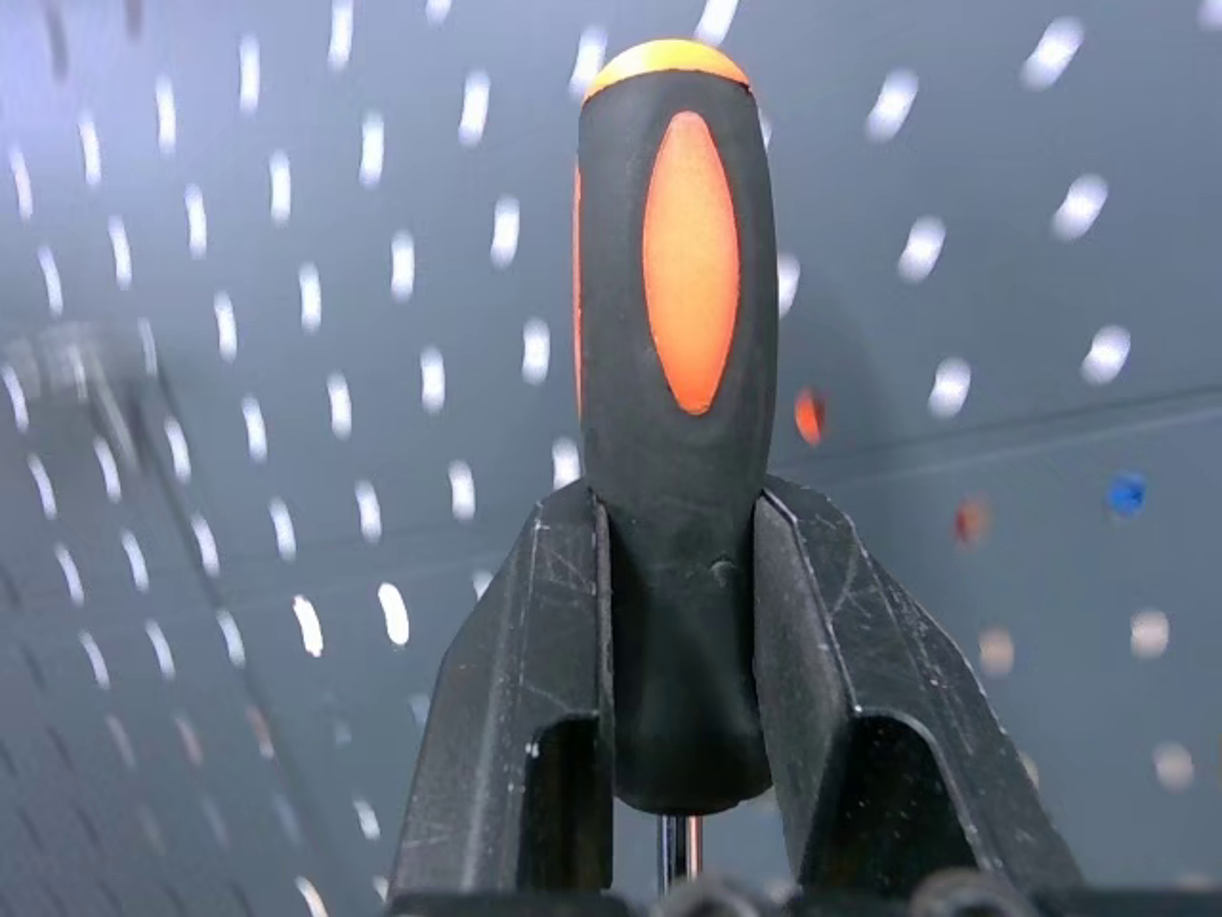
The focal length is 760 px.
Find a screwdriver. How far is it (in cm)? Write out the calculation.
Location: (673, 404)
Edges: (677, 41), (677, 812)
Apparent size = 812 - 41 = 771 px
True size ≈ 8.6 cm
Depth = focal length * true size / apparent size = 760 * 8.6 / 771 = 8.5 cm
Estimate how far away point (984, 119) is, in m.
0.129
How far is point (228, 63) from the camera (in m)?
0.155
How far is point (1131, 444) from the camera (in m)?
0.131
